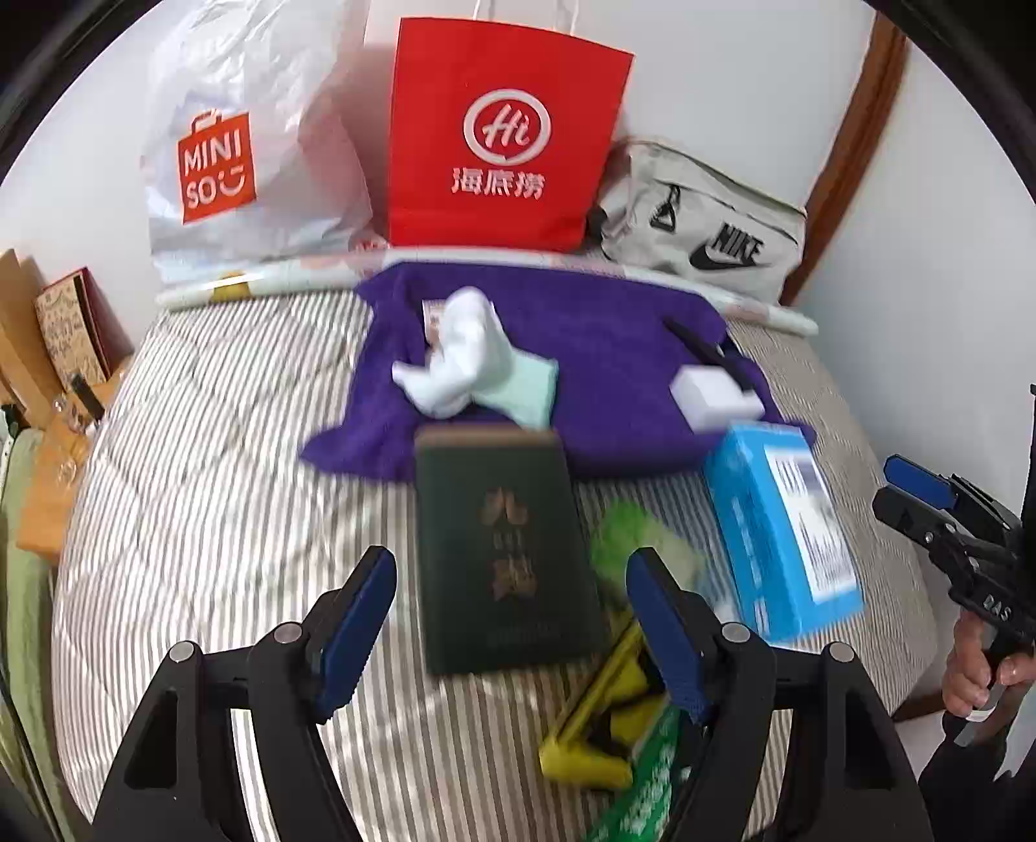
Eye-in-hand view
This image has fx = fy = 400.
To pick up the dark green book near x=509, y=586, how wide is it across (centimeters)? About 7.4 cm.
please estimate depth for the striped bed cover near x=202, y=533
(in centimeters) Close to 19.6 cm.
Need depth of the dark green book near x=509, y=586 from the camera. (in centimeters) I'd estimate 15.9 cm.
